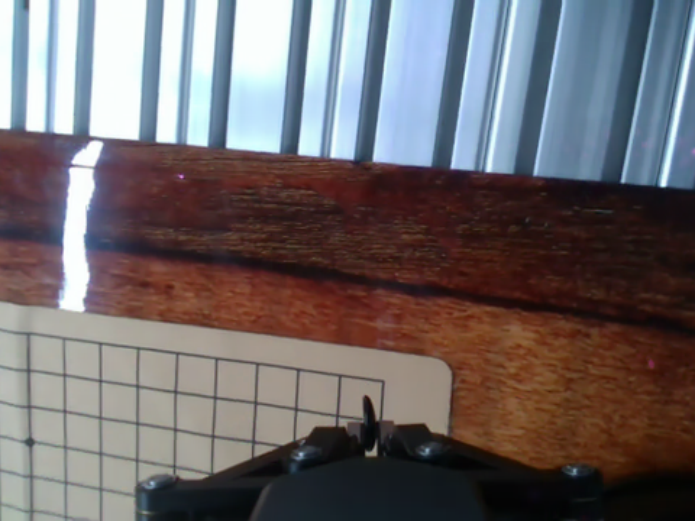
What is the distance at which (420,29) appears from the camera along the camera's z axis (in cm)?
31.3

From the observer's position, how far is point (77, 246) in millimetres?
376

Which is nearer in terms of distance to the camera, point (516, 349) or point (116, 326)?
point (516, 349)

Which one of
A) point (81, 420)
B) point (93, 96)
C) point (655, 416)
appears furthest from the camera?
point (81, 420)

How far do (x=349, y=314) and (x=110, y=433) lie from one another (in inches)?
6.37

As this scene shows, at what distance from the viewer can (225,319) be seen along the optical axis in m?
0.360

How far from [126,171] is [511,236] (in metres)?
0.208

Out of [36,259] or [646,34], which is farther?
[36,259]

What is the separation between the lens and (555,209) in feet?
1.007

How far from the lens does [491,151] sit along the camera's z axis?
31.2 centimetres

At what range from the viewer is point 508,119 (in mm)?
308

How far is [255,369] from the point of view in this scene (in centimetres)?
35.9

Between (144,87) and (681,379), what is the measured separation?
308 mm

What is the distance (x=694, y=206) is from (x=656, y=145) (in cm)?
3.3

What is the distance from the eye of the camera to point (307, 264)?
343 millimetres

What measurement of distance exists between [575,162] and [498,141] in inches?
1.47

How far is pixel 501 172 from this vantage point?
1.021 ft

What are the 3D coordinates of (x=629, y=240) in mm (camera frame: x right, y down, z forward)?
(132, -9, 301)

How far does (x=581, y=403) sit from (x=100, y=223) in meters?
0.272

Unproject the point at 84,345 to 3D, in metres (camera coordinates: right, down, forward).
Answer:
(-0.150, 0.048, 0.384)

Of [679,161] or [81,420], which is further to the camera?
[81,420]

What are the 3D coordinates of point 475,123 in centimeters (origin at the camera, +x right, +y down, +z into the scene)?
(6.2, -6.6, 31.2)

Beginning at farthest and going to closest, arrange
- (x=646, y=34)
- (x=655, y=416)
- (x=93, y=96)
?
(x=93, y=96)
(x=655, y=416)
(x=646, y=34)
